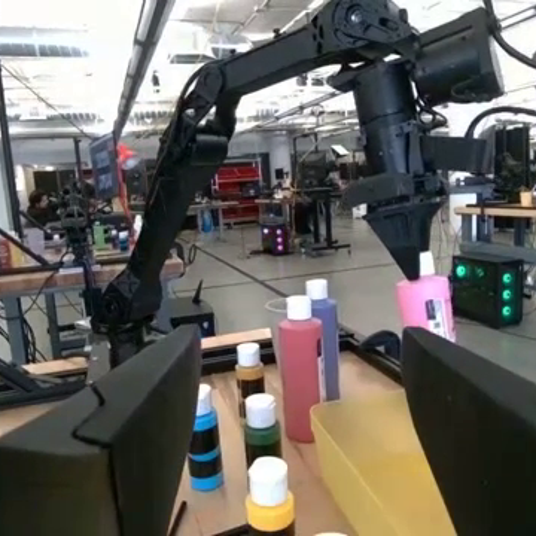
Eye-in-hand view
1. By how much, and which way, is the yellow tray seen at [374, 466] off to the side of the gripper (inches)? Digits only. Positive means right.
4
2. wrist view, fingers at the yellow tray, up or down?
down
3. How much farther forward along the tool axis is the yellow tray than the fingertips (inches)? Digits only.
12
